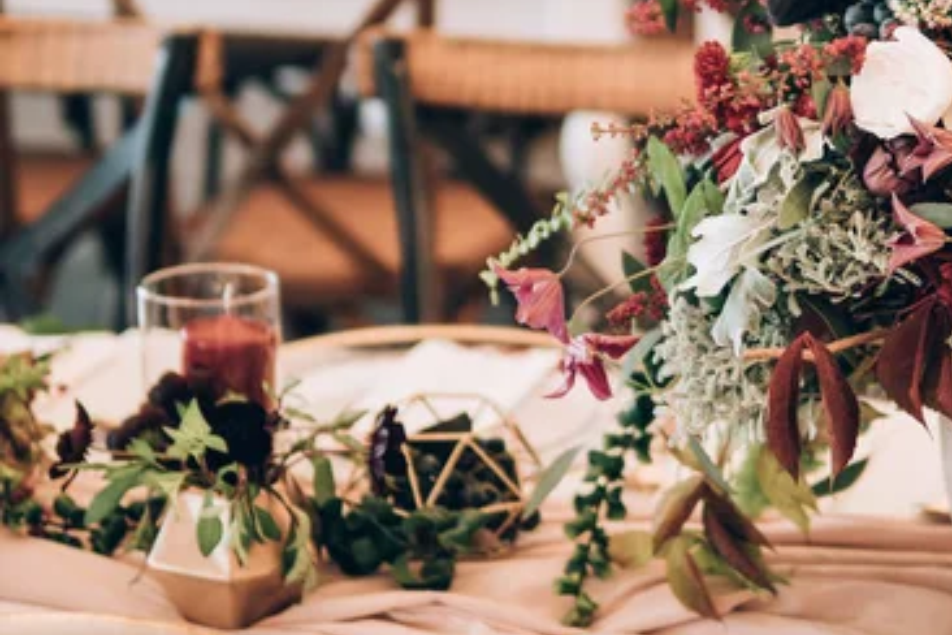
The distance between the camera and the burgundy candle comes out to 6.0 feet.
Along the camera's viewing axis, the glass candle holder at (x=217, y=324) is 6.0 feet out.
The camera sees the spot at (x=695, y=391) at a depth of 5.3 feet.
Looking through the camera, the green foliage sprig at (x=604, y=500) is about 6.0 feet away.
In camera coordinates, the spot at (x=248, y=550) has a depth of 5.7 feet.
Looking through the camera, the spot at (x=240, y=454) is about 5.7 feet away.
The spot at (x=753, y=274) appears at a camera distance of 5.1 feet.
